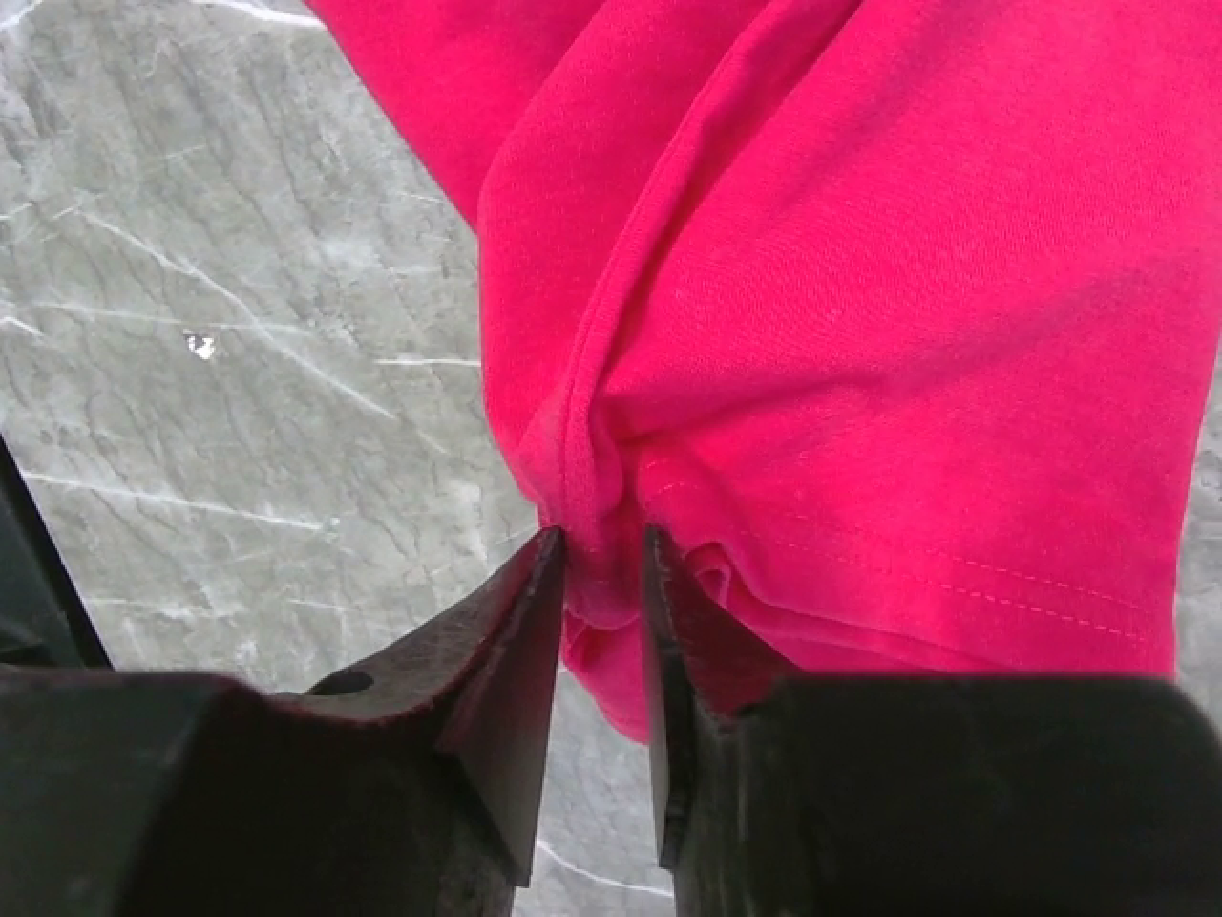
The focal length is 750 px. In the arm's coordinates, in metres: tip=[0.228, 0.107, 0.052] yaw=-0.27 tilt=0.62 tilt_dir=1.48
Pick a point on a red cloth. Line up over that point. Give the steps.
Red cloth: pixel (850, 281)
Where the gripper would land: (601, 543)
Offset right in the image ≈ 0.047 m
Offset up in the image ≈ 0.051 m
Image right, in the arm's axes = (cos(yaw), sin(yaw)) = (cos(-0.27), sin(-0.27)) = (0.964, -0.267)
Image up, in the arm's axes = (-sin(yaw), cos(yaw)) = (0.267, 0.964)
Move = offset right × image right + offset up × image up = 0.047 × (0.964, -0.267) + 0.051 × (0.267, 0.964) = (0.059, 0.037) m
Target = tip + move = (0.228, 0.107) + (0.059, 0.037) = (0.287, 0.144) m
Distance to move = √(0.059² + 0.037²) = 0.070 m
Lined up to begin with (within 0.02 m)? 0.070 ≥ 0.02, so no
